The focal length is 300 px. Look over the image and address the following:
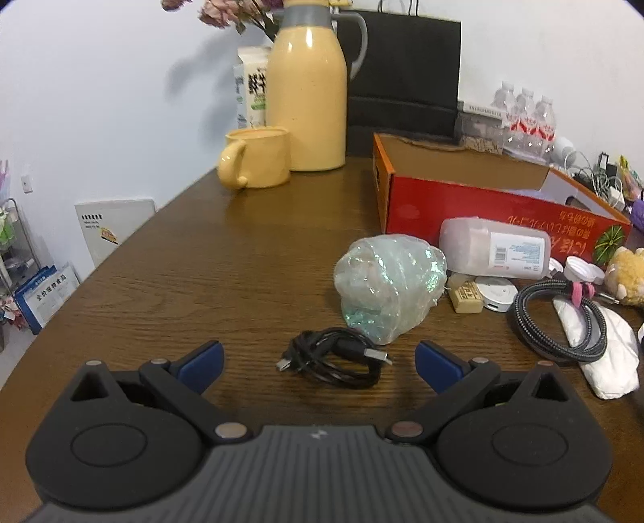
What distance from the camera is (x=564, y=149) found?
532 millimetres

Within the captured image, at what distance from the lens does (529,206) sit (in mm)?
226

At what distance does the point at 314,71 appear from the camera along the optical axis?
387 millimetres

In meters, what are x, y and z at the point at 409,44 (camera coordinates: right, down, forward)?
(0.177, -0.443, 0.452)

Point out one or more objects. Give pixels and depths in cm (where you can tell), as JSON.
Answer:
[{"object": "small black cable", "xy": [333, 357]}, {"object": "counter", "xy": [201, 262], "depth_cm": 25.6}]

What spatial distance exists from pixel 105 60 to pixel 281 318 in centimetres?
98.8

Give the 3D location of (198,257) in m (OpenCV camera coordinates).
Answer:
(-0.113, -0.010, 0.263)

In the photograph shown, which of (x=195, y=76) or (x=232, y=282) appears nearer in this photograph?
(x=232, y=282)

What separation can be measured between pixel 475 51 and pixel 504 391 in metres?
0.767

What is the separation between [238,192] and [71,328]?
0.937 feet

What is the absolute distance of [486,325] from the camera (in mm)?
189

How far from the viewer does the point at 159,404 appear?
0.075 m

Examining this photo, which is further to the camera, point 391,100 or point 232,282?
point 391,100

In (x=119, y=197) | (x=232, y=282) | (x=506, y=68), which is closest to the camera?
(x=232, y=282)

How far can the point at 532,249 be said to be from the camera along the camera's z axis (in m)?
0.187

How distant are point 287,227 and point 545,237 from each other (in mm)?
246

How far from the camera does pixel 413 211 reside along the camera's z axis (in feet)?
0.820

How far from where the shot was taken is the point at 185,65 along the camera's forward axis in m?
0.596
